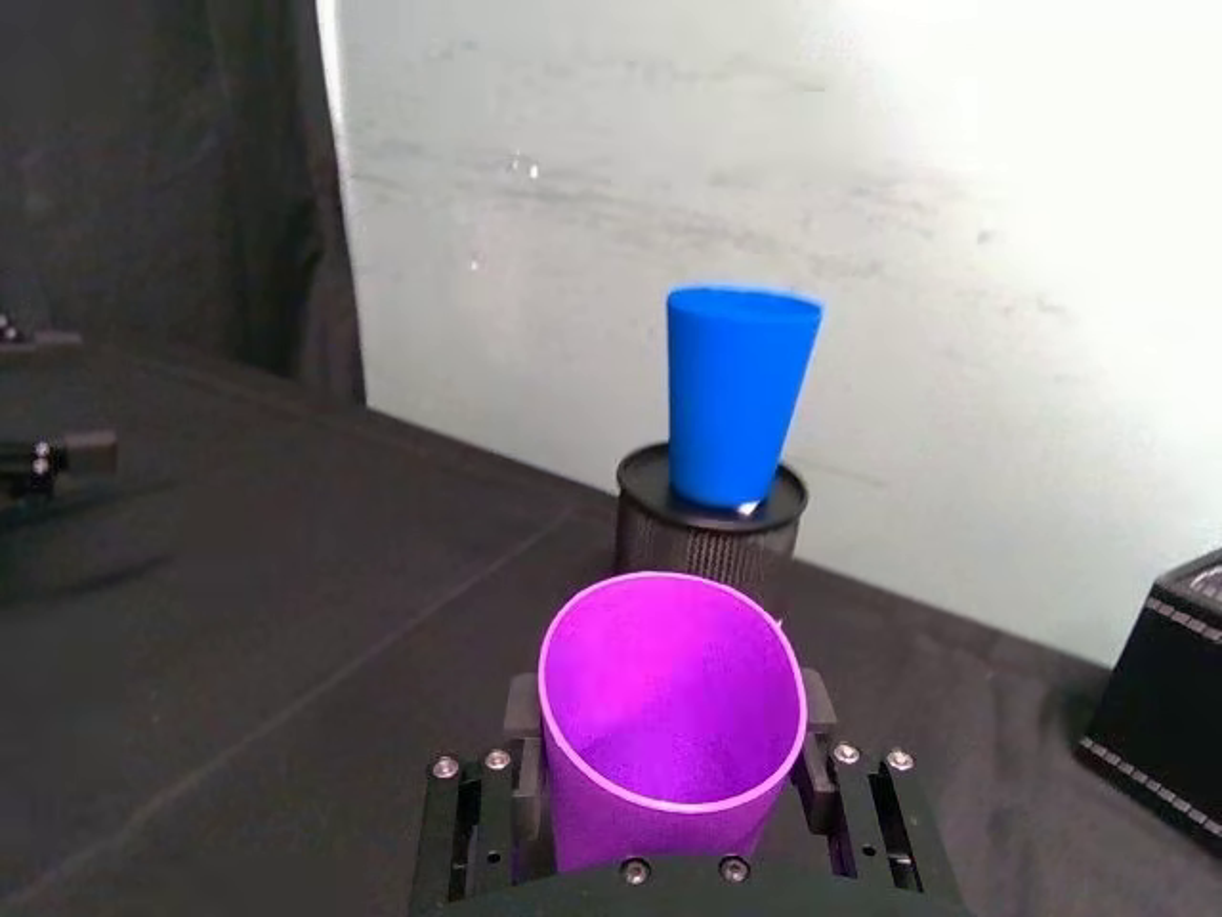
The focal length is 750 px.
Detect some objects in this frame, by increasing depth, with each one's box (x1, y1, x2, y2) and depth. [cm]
1. blue cup: [666, 287, 823, 510], 28.2 cm
2. black box: [1079, 550, 1222, 852], 29.7 cm
3. black mesh container: [615, 443, 808, 613], 30.3 cm

